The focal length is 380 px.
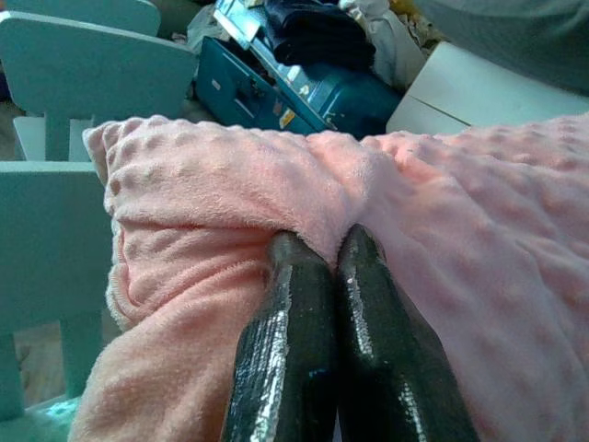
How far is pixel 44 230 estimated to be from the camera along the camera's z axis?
1.281 feet

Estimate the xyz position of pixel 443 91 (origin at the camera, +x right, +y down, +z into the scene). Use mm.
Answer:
(288, -256, 712)

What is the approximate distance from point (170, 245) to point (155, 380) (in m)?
0.049

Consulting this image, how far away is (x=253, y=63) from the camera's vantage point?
92.8cm

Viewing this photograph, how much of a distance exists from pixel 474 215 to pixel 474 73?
0.661 metres

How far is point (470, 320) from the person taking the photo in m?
0.111

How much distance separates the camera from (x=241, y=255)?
0.109m

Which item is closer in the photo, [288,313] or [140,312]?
[288,313]

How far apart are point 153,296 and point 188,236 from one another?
2.2 cm

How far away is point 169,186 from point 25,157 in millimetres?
1003

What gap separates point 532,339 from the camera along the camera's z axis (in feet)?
0.375

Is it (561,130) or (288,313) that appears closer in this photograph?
(288,313)

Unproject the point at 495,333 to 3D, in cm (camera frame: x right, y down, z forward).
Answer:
(6.1, 3.3, 11.1)

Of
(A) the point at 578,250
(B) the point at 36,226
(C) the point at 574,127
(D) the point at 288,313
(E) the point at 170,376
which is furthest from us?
(B) the point at 36,226

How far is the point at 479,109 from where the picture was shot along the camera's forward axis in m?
0.668

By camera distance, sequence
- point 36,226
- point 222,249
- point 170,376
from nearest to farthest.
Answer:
point 170,376
point 222,249
point 36,226

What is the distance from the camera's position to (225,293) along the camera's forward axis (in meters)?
0.102

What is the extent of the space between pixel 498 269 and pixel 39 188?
0.409 m

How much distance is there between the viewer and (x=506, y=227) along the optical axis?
0.150 metres

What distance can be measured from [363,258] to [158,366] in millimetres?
53

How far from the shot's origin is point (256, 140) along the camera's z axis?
0.139m

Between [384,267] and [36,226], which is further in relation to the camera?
[36,226]

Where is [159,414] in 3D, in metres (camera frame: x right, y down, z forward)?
(-0.029, 0.041, 0.080)
